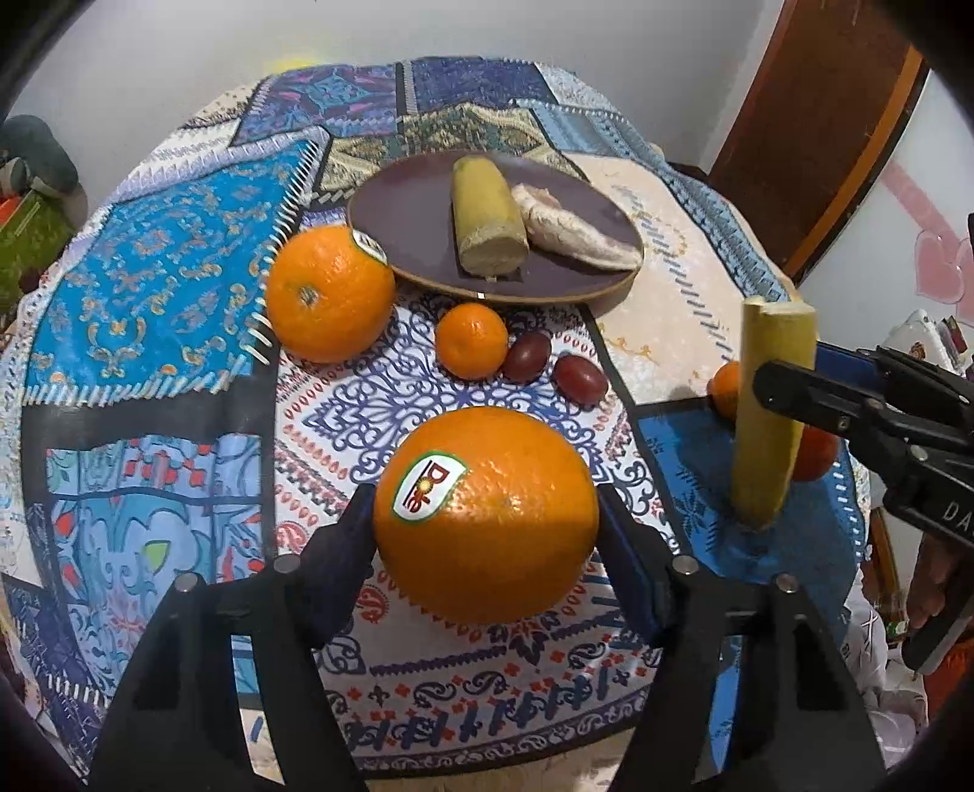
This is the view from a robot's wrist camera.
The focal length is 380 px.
<question>so where's the sticker relative to the camera? x, y, z please, in cm, axes x right, y down, z forward.</question>
<answer>(-1.4, 2.3, 8.8)</answer>
<question>The camera defines the axes x right, y down, z forward. What's the position of the small mandarin relative to it in cm?</question>
<answer>(-0.7, -2.2, 16.0)</answer>
